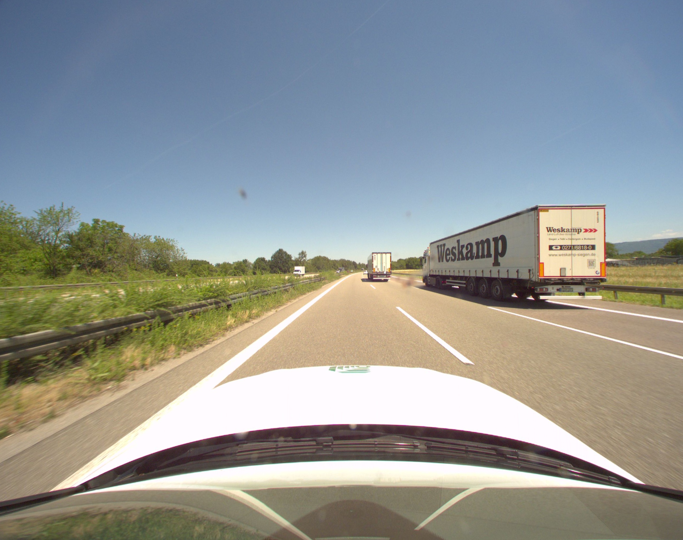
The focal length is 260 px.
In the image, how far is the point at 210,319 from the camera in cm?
621

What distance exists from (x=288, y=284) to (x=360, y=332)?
1170 centimetres

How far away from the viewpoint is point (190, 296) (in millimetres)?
6683

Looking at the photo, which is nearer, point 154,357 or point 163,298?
point 154,357

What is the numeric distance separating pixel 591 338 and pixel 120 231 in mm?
66864

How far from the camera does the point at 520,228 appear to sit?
10.9m

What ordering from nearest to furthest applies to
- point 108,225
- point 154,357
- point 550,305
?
point 154,357
point 550,305
point 108,225

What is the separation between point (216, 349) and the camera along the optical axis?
500 cm

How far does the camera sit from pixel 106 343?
4693 mm

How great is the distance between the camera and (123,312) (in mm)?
4751

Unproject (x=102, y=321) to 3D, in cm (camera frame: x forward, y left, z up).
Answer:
(439, 420, -89)

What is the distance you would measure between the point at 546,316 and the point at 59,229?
46608mm

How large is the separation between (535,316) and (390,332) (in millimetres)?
5444

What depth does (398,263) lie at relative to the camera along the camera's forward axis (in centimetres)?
3358

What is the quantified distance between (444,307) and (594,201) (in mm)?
6224

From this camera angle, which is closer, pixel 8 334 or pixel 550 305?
pixel 8 334

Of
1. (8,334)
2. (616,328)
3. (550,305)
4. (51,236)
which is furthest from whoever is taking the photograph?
(51,236)

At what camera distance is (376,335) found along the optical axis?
6003 mm

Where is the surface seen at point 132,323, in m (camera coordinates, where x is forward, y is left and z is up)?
(5.03, 4.21, -1.08)

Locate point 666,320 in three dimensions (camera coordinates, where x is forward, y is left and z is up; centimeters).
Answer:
(747, -937, -150)

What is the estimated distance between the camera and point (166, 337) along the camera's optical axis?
4.91 metres

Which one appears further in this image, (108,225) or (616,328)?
(108,225)

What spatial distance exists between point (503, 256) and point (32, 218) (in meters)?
46.0
